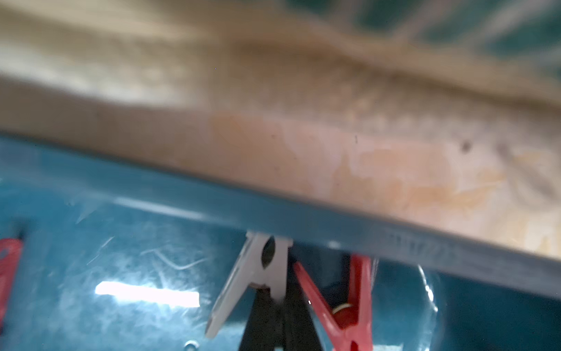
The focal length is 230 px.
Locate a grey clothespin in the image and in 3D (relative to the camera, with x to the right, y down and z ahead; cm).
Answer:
[254, 268], at (-1.0, 3.3, 8.9)

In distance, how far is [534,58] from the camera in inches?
4.21

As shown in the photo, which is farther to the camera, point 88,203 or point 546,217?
point 546,217

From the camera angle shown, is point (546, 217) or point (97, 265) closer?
point (97, 265)

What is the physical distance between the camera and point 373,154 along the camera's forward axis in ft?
0.340

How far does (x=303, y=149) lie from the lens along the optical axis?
0.100m

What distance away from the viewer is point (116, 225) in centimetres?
9.3

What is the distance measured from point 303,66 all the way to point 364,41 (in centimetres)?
2.8

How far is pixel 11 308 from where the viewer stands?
0.093 metres

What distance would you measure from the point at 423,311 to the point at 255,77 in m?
0.126

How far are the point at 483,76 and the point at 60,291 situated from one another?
201mm

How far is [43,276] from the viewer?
0.304ft

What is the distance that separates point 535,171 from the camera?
0.375 ft

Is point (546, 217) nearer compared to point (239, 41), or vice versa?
point (239, 41)

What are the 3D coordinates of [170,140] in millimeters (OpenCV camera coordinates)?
(-44, -13, 93)

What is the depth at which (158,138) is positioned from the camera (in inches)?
3.61

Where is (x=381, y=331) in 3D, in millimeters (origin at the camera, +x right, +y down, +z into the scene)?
(48, 69, 112)

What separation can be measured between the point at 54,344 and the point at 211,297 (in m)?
0.067
